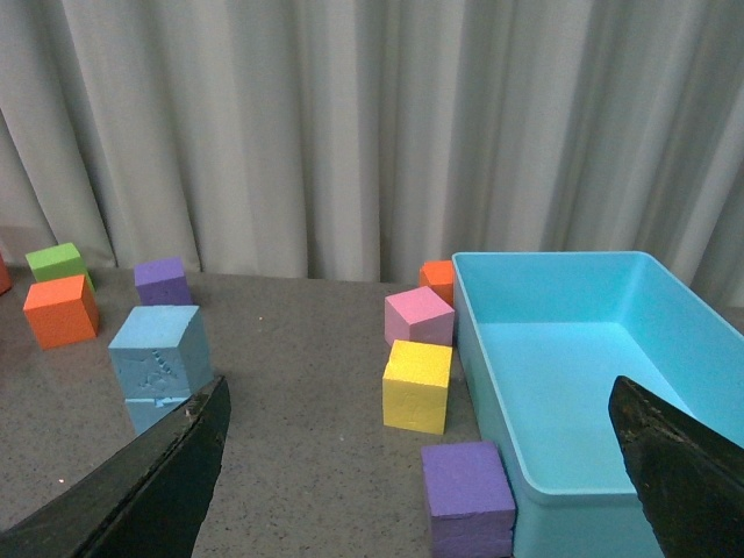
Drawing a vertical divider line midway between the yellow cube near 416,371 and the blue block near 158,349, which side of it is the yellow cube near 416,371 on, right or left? Right.
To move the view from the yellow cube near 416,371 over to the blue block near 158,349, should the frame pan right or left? Left.
